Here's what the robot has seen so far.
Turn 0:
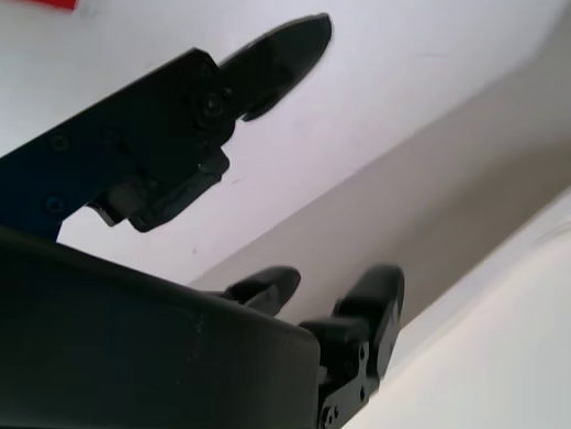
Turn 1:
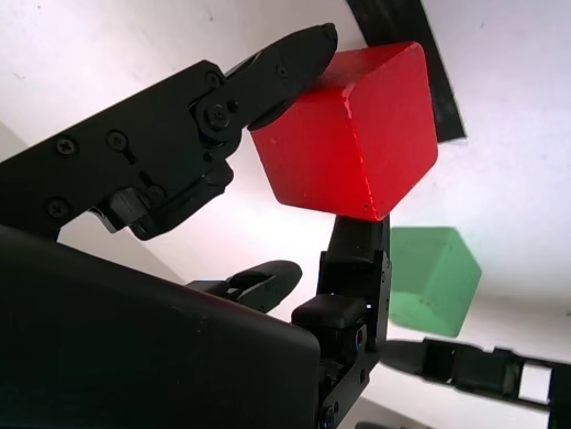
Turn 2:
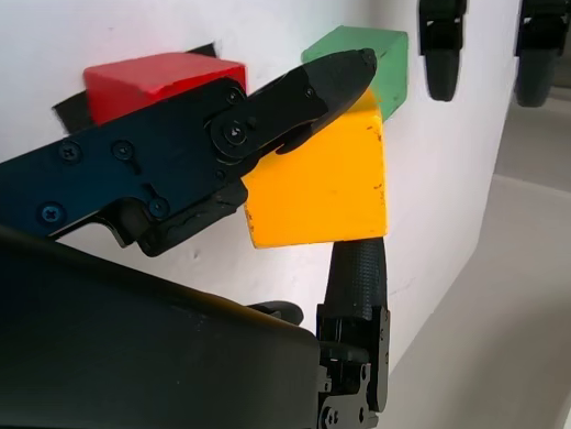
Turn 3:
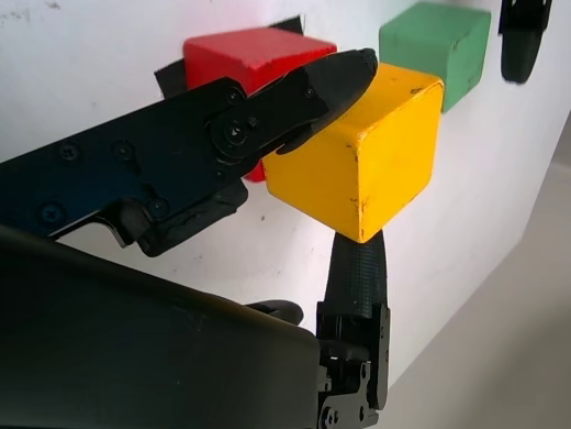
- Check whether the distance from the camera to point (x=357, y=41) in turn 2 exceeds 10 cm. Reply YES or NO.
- YES
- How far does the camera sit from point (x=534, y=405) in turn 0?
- Relative to the camera, point (x=534, y=405) in turn 0 sits at a depth of 80.0 cm.
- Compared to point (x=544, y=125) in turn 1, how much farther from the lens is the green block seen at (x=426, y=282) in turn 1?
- The extra depth of the green block seen at (x=426, y=282) in turn 1 over point (x=544, y=125) in turn 1 is 7.0 cm.
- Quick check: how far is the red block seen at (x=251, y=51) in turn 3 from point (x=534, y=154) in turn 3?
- Measured in 3D, the distance from the red block seen at (x=251, y=51) in turn 3 to point (x=534, y=154) in turn 3 is 72.4 cm.
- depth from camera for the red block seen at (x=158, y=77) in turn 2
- The red block seen at (x=158, y=77) in turn 2 lies at roughly 14.9 cm from the camera.
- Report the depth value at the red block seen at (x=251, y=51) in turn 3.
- The depth at the red block seen at (x=251, y=51) in turn 3 is 16.3 cm.
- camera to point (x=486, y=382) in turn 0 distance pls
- The range from the camera to point (x=486, y=382) in turn 0 is 81.8 cm.
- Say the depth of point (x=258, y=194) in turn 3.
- Point (x=258, y=194) in turn 3 sits 25.7 cm from the camera.
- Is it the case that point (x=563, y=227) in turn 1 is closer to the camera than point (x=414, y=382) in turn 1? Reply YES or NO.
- YES
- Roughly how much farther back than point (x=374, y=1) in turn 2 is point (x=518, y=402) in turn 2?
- Compared with point (x=374, y=1) in turn 2, point (x=518, y=402) in turn 2 is farther from the lens by 53.5 cm.
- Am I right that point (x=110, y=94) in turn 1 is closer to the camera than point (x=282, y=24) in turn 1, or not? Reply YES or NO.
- NO
